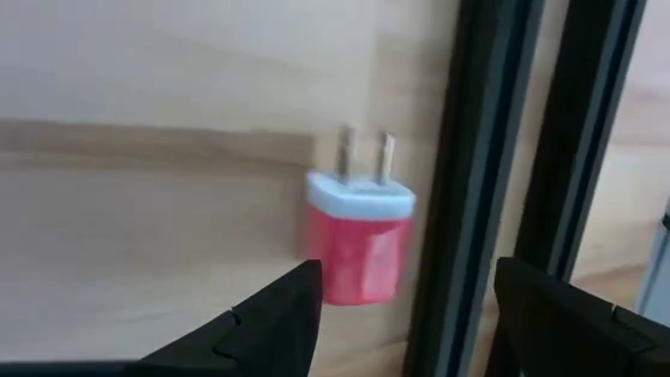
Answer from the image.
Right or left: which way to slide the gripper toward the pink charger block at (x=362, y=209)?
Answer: Left.
